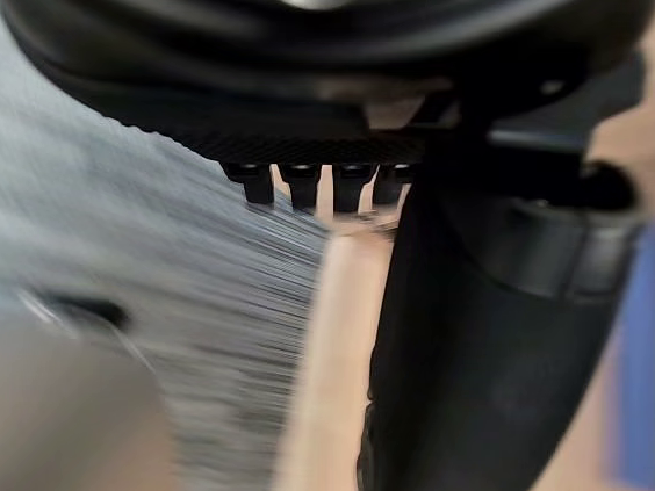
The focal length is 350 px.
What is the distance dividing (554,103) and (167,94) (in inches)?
2.07

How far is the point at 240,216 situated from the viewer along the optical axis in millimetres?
675

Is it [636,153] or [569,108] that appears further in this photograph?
[636,153]

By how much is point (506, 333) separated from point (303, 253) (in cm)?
69.9

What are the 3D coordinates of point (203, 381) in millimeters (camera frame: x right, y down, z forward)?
(-217, 239, 599)

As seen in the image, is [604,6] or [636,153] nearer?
[604,6]

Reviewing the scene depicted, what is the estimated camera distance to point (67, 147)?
0.543 metres

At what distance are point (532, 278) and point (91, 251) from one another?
24.96 inches

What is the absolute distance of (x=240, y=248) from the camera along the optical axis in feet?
2.187

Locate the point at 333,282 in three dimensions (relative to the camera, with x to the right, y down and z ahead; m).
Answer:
(0.013, 0.077, 0.709)

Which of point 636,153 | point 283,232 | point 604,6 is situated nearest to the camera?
point 604,6

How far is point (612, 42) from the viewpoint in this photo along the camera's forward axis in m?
0.043

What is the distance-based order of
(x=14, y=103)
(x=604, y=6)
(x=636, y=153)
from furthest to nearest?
(x=14, y=103) → (x=636, y=153) → (x=604, y=6)

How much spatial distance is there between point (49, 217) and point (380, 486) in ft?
2.065

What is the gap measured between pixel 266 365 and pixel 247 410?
86 millimetres

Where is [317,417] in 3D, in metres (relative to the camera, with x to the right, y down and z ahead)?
(-0.019, 0.326, 0.643)

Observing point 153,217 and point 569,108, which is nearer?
point 569,108

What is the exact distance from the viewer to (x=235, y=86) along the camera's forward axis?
0.155 ft

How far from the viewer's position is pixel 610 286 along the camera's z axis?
0.042 m

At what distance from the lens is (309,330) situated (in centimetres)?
70.0

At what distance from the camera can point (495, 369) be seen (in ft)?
0.151

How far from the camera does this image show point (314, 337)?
0.680 meters

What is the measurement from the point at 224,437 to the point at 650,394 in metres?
0.608
